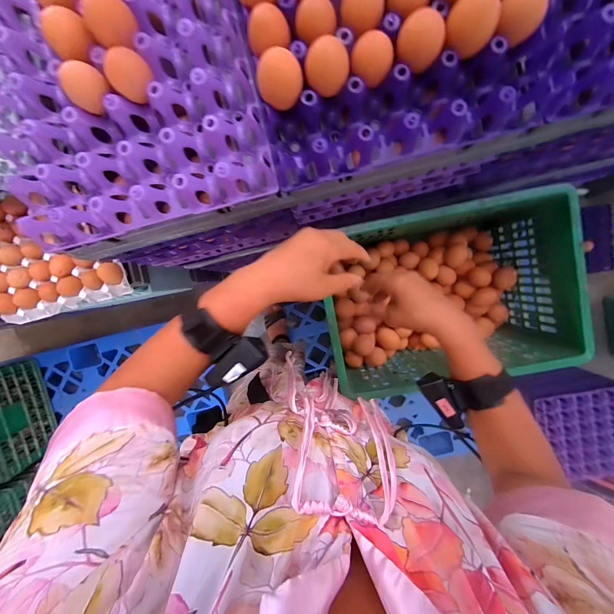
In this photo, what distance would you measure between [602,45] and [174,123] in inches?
18.51

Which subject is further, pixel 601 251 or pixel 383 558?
pixel 601 251

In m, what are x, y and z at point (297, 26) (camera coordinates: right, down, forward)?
(-0.009, -0.287, 0.300)

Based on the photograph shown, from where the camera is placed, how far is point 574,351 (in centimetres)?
53.6

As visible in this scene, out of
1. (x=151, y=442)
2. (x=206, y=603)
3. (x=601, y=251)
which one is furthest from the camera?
(x=601, y=251)

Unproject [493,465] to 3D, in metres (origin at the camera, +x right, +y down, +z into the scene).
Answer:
(0.222, 0.190, 0.351)

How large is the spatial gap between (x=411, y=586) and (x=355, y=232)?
1.483 ft

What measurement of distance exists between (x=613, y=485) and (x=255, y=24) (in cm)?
192.8

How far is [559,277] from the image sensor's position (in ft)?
1.772

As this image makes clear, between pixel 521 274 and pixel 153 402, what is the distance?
724mm

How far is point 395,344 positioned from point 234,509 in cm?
52.2

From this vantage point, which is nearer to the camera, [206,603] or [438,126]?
[206,603]

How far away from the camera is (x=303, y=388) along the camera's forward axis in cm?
48.4

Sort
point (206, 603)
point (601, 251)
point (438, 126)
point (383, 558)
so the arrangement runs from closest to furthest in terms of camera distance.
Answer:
point (206, 603) < point (383, 558) < point (438, 126) < point (601, 251)

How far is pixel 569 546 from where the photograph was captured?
221mm

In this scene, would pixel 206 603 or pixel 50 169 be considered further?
pixel 50 169

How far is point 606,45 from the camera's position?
31.0 cm

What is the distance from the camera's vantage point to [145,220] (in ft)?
1.156

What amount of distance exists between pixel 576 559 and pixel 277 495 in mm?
221

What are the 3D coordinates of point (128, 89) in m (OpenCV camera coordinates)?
(-0.188, -0.229, 0.309)

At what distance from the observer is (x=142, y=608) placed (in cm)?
14.4

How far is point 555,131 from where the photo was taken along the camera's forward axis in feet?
1.175

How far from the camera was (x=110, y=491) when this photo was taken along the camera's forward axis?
187 mm
